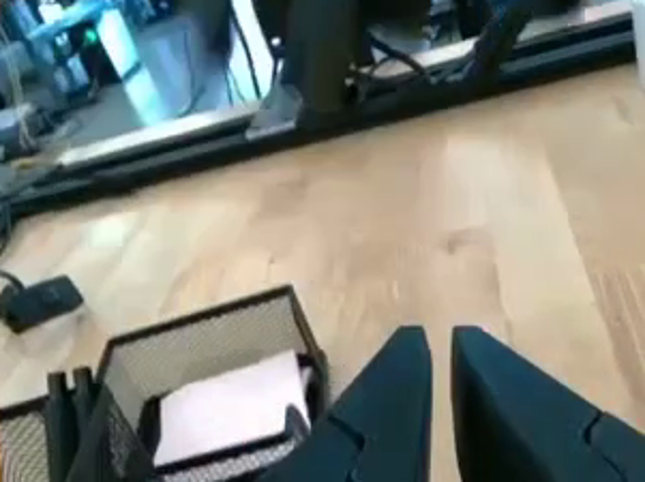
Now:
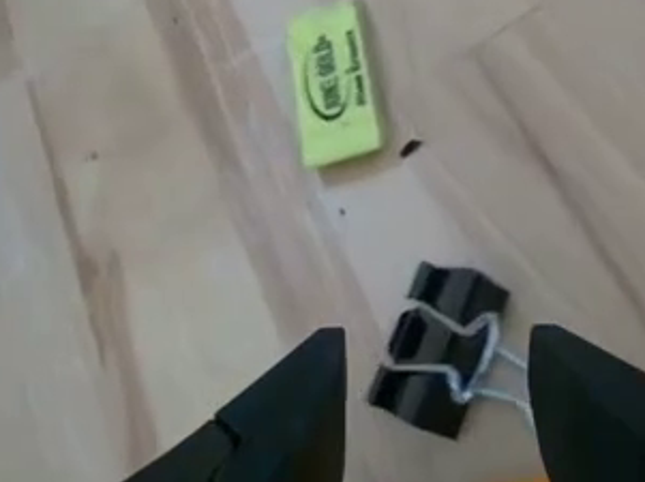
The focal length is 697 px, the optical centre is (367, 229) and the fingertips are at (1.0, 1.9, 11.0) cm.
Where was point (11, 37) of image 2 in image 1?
[499, 296]
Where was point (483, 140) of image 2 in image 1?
out of view
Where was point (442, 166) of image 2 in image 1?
out of view
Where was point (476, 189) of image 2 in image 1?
out of view
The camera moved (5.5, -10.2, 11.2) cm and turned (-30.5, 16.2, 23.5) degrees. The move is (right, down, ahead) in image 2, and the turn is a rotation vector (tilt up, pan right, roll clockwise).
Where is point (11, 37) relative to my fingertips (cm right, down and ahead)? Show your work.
Same point in image 1: (499, 296)
Lens distortion: small
Corrected for the turn = (499, 296) rotated by (30.5, -16.2, -23.5) degrees = (239, -109)
Shift in x = 239 − 11 = 228 px
Pixels from centre = 239 − 367 = -128 px
Depth = (focal length × move right − pixels from centre × move ahead) / shift = (697 × 5.5 − (-128) × 11.2) / 228 = (3833.5 − (-1433.6)) / 228 = 5267.1 / 228 = 23.1 cm
Right of the camera = (x − centre x) × depth / focal length = (11 − 367) × 23.1 / 697 = -11.8 cm
Down from the camera = (y − centre y) × depth / focal length = (37 − 229) × 23.1 / 697 = -6.4 cm
Offset = (right, down, depth) − fingertips = (-11.8, -6.4, 23.1) − (1.0, 1.9, 11.0) = (-12.8, -8.3, 12.1) cm
Between the fingers? no
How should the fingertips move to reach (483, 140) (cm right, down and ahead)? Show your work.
Same point in image 1: out of view, so can't triangulate
Estimated depth ≈ 16.0 cm
Right of the camera = (x − centre x) × depth / focal length = (483 − 367) × 16.0 / 697 = 2.7 cm
Down from the camera = (y − centre y) × depth / focal length = (140 − 229) × 16.0 / 697 = -2.0 cm
Offset = (right, down, depth) − fingertips = (2.7, -2.0, 16.0) − (1.0, 1.9, 11.0) = (1.7, -3.9, 5.0) cm
Between the fingers? no
